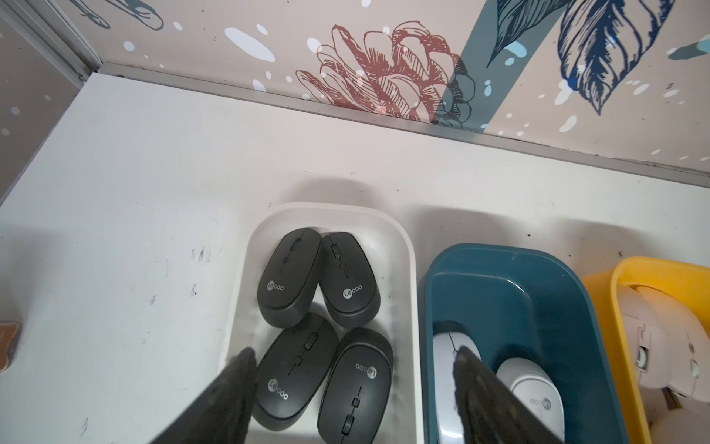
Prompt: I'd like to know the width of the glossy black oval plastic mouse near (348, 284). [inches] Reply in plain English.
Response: Width-wise, the glossy black oval plastic mouse near (348, 284) comes in at 2.2 in.

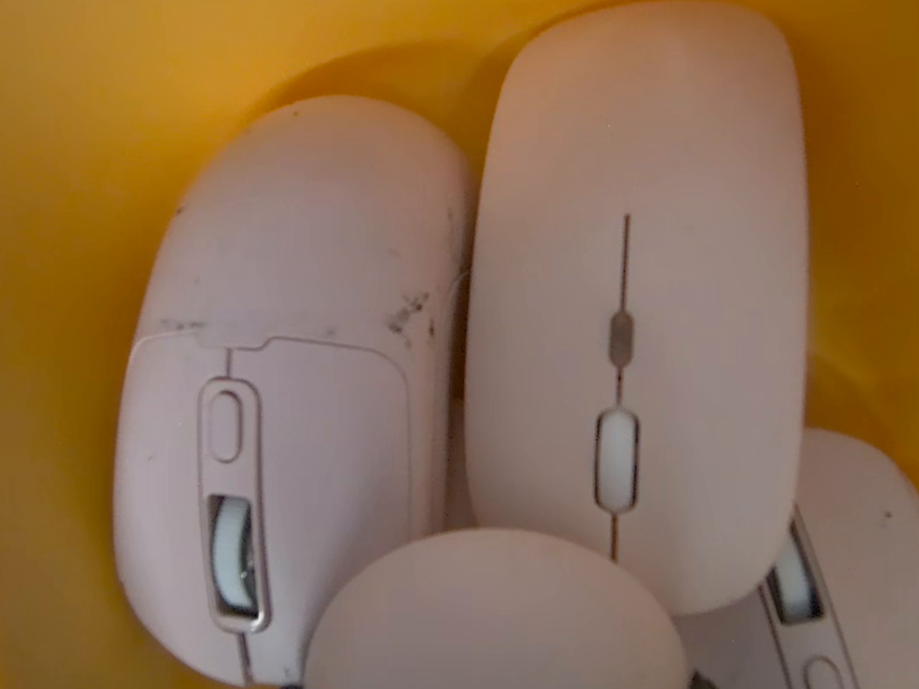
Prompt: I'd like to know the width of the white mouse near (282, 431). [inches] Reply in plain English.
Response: Width-wise, the white mouse near (282, 431) comes in at 2.1 in.

